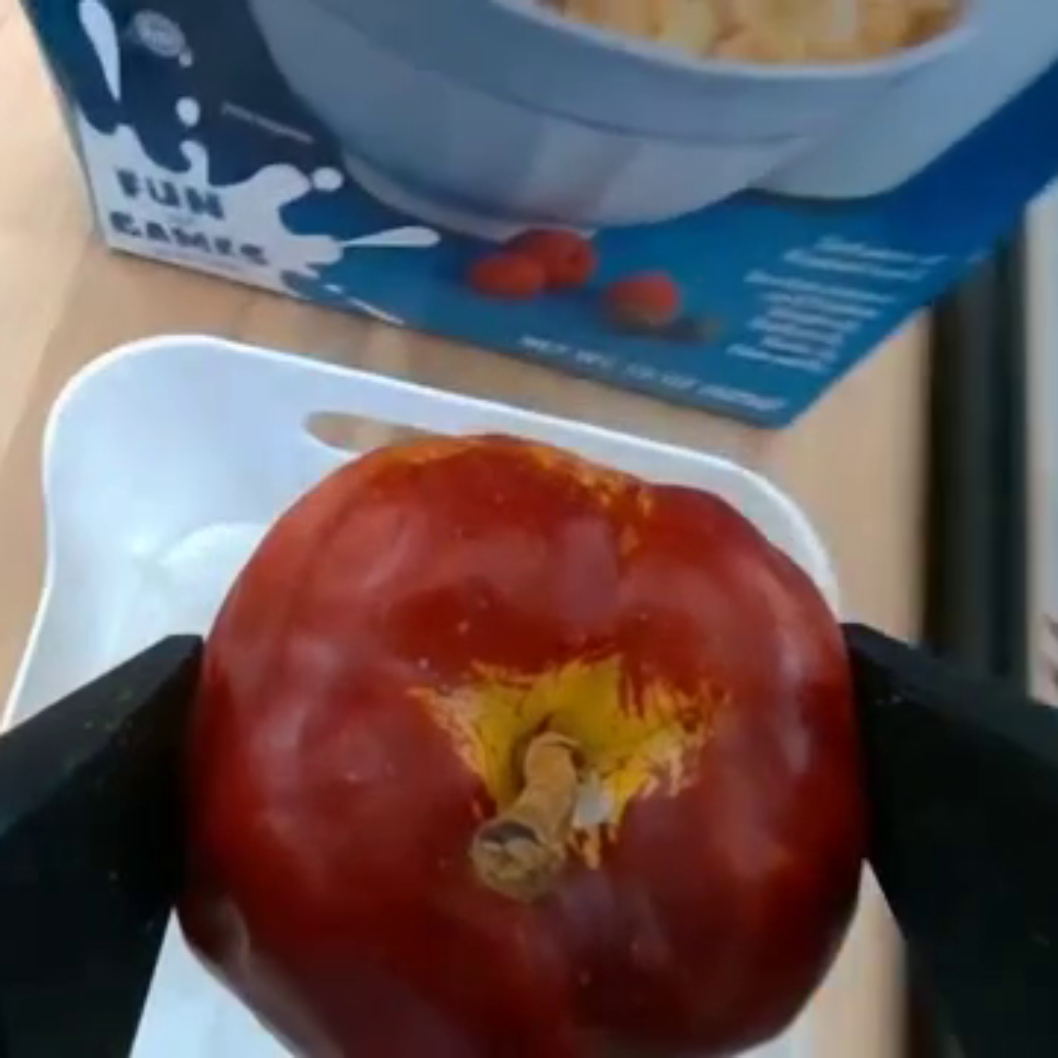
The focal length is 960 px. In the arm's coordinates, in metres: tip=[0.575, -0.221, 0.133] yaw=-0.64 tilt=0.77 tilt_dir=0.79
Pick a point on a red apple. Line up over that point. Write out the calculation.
Red apple: pixel (524, 792)
Spot straight below the gripper: (503, 686)
Gap right in the picture ≈ -0.006 m (measured in the arm's xy plane; from this camera angle, the point appears right of the landing spot)
Gap up in the picture ≈ -0.016 m
Picture right, in the arm's axes = (cos(yaw), sin(yaw)) = (cos(-0.64), sin(-0.64)) = (0.802, -0.597)
Picture up, in the arm's axes = (-sin(yaw), cos(yaw)) = (0.597, 0.802)
Move = gap right × picture right + gap up × picture up = -0.006 × (0.802, -0.597) + (-0.016) × (0.597, 0.802) = (-0.014, -0.009) m
New position = tip + move = (0.575, -0.221) + (-0.014, -0.009) = (0.561, -0.230) m
Distance to move = √((-0.014)² + (-0.009)²) = 0.017 m
Already lined up (within 0.02 m)? 0.017 < 0.02, so yes
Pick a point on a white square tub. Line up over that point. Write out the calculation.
White square tub: pixel (148, 468)
Spot straight below the gripper: (503, 686)
Gap right in the picture ≈ -0.055 m
Gap up in the picture ≈ 0.061 m
Picture right, in the arm's axes = (cos(yaw), sin(yaw)) = (cos(-0.64), sin(-0.64)) = (0.802, -0.597)
Picture up, in the arm's axes = (-sin(yaw), cos(yaw)) = (0.597, 0.802)
Move = gap right × picture right + gap up × picture up = -0.055 × (0.802, -0.597) + 0.061 × (0.597, 0.802) = (-0.008, 0.082) m
New position = tip + move = (0.575, -0.221) + (-0.008, 0.082) = (0.567, -0.139) m
Distance to move = √((-0.008)² + 0.082²) = 0.082 m
Already lined up (within 0.02 m)? 0.082 ≥ 0.02, so no
